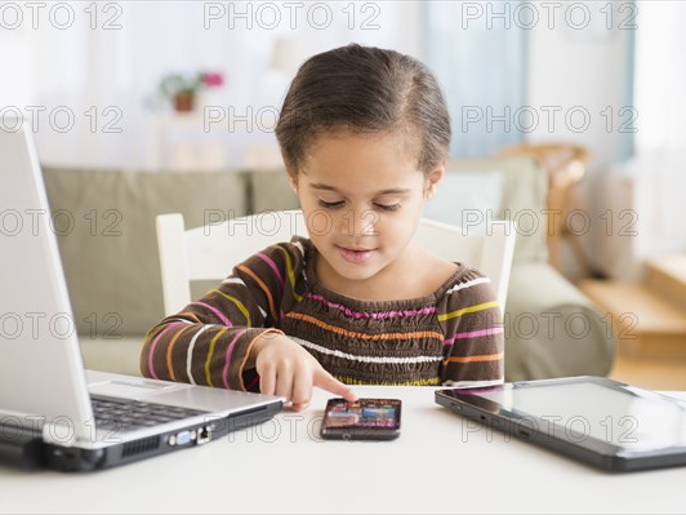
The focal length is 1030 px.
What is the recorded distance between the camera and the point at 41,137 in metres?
6.01

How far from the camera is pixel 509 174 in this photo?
2858 millimetres

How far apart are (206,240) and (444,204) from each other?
1263mm

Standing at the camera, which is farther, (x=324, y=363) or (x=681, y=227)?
(x=681, y=227)

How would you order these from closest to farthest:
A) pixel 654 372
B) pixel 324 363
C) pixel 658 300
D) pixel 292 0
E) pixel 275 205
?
pixel 324 363
pixel 275 205
pixel 654 372
pixel 658 300
pixel 292 0

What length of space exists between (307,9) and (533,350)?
163 inches

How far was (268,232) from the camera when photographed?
5.06 feet

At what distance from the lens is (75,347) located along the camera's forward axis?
2.19ft

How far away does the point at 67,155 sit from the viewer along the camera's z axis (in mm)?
6070

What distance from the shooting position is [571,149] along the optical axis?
5.61m

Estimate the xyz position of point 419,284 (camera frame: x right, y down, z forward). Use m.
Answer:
(0.09, 0.03, 1.26)

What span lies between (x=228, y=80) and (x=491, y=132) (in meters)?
1.57

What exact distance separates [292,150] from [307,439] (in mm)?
465

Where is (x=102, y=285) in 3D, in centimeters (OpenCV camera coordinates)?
(-62, 7, 267)

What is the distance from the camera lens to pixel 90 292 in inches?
105

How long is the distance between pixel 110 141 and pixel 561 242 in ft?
8.86

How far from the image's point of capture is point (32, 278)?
2.15ft

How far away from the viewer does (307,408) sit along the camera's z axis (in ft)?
3.00

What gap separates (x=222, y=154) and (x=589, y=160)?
207cm

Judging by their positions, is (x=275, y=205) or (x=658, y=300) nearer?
(x=275, y=205)

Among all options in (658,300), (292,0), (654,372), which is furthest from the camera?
(292,0)

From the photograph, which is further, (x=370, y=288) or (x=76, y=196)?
(x=76, y=196)

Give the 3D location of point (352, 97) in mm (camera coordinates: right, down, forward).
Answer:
(11, -178, 1150)
